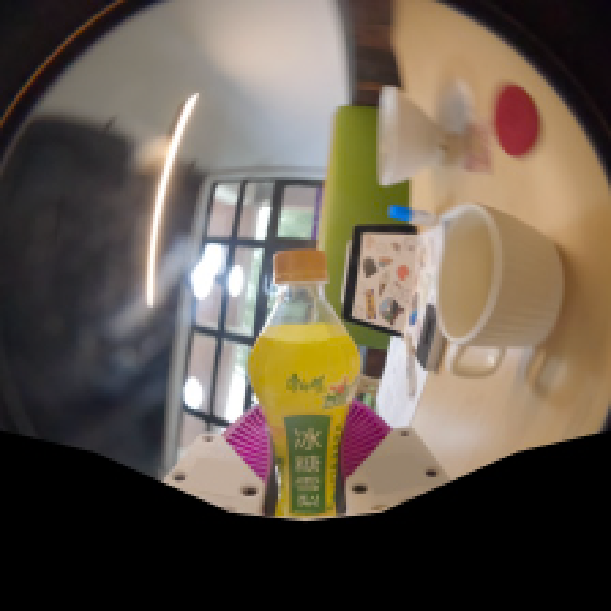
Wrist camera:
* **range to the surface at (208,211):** 321 cm.
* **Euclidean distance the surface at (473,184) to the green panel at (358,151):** 98 cm.
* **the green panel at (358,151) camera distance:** 98 cm.
